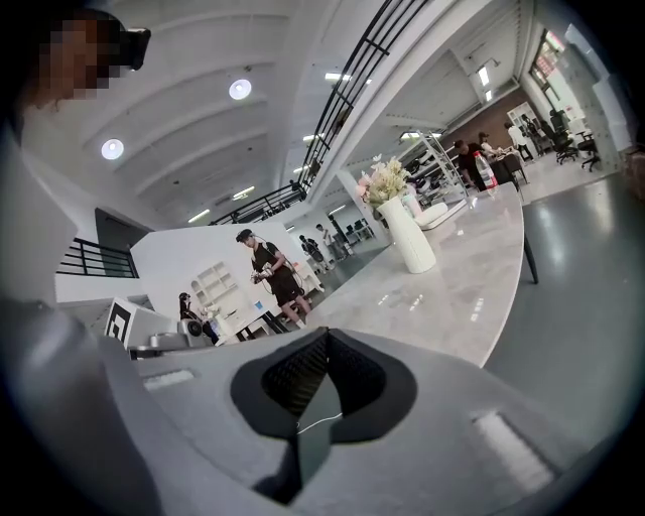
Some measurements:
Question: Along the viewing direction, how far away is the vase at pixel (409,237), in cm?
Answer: That's 41.2 centimeters.

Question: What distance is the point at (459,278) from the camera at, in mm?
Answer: That's 291 millimeters.

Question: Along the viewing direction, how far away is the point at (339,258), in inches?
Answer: The camera is 240.7 inches from the point at (339,258).

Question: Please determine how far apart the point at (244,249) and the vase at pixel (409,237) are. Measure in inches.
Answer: 150.5 inches or so.

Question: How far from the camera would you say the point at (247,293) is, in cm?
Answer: 336.1 centimeters or so.

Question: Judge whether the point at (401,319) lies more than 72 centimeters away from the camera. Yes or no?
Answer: No

